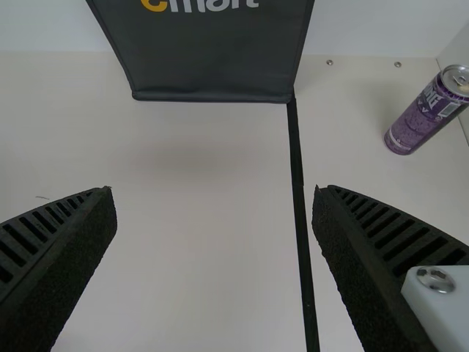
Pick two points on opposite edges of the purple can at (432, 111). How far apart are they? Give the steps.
Real size ≈ 5.8 cm
Endpoints: (417, 95), (445, 125)
Apparent size = √((445 - 417)² + (125 - 95)²) = 41 px
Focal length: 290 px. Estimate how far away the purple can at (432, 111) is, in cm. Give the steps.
Depth = focal length · real size / apparent size = 290 · 5.8 / 41 = 41.0 cm
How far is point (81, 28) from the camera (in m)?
0.55
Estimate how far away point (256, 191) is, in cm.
46.7
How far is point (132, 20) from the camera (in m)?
0.40
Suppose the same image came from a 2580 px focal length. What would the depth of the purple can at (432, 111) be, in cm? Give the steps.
Depth = focal length · real size / apparent size = 2580 · 5.8 / 41 = 365.0 cm
